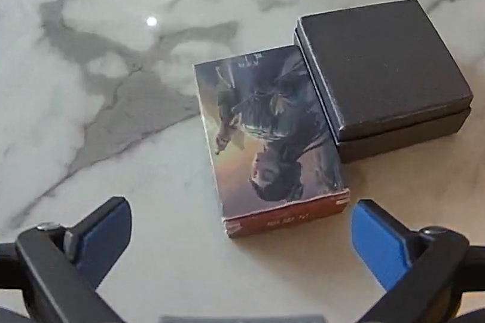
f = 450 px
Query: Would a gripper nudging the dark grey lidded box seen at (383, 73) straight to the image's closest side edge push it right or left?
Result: Right.
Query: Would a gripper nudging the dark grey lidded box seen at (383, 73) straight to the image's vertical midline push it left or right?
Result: Left.
